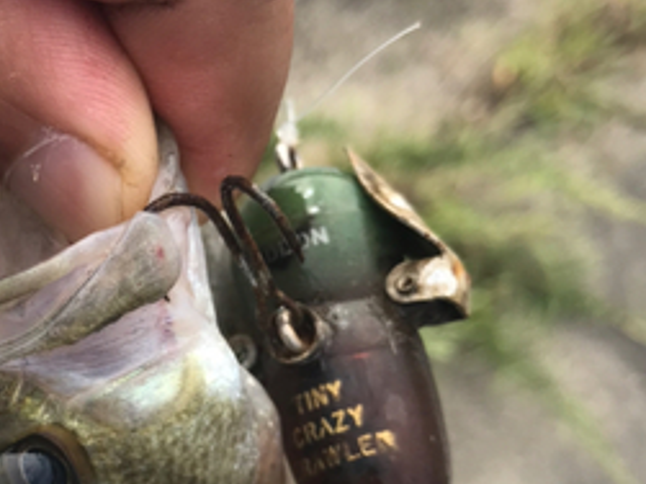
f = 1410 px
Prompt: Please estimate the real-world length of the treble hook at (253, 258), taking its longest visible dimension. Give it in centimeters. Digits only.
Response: 2.1

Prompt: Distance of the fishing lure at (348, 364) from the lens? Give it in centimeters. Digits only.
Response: 15.1

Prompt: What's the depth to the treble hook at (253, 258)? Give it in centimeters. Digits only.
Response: 14.7

